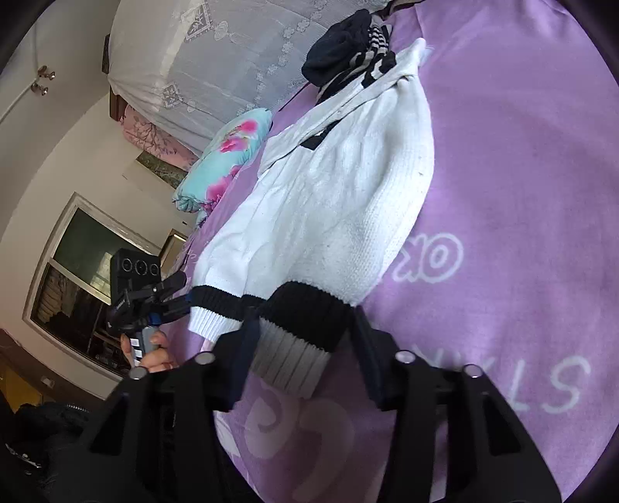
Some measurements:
far object the point at (132, 308) vs the point at (390, 380) = the point at (132, 308)
the point at (147, 186) observed depth = 159.7 cm
the point at (395, 112) camera distance = 19.0 cm
the point at (469, 211) depth value = 10.1 cm
the point at (190, 175) ↔ the point at (390, 380) distance = 82.5 cm
the point at (278, 91) camera distance = 79.9 cm
distance between the point at (278, 91) and the point at (132, 308) = 93.4 cm
line length the point at (395, 112) to the point at (147, 186) = 203.1 cm
